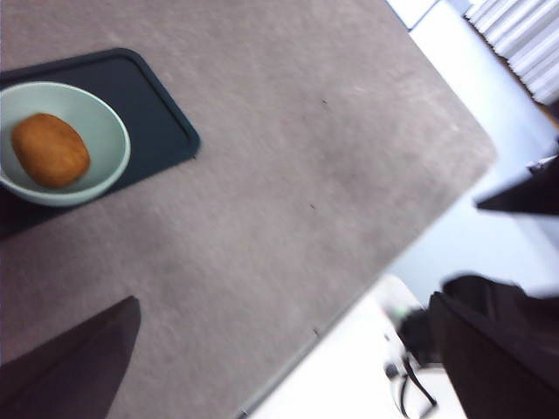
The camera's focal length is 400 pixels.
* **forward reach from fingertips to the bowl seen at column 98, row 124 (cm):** 30.1
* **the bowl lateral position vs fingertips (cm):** left 19.0
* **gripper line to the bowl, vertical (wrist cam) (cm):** up 1.2
